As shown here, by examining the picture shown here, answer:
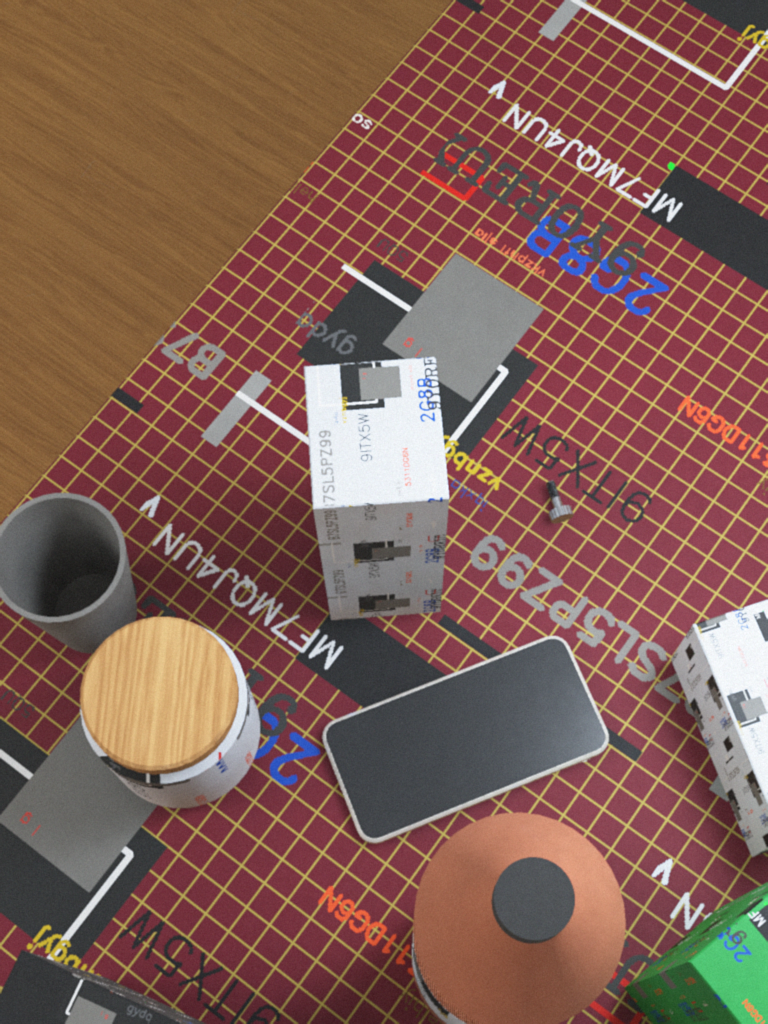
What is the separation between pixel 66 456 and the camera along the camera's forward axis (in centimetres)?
97.1

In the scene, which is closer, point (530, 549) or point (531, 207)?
point (530, 549)

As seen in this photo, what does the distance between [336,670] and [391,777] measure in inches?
2.89

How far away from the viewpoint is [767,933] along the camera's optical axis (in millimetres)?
666

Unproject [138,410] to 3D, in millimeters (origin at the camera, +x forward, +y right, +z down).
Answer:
(981, -155, -64)

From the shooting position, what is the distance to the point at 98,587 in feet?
3.07

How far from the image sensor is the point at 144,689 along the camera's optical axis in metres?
0.81

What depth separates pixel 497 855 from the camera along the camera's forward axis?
0.62 metres

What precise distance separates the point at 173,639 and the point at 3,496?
3.998 feet

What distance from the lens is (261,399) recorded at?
982mm

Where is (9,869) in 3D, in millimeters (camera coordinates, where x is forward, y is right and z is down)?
(884, -214, 204)

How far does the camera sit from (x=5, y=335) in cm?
205.5

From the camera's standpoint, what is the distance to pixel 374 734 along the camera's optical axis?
2.951 ft

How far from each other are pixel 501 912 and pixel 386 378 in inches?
11.68

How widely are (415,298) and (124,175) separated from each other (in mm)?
1237

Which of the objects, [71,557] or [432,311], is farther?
[432,311]

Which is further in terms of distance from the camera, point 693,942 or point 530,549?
point 530,549
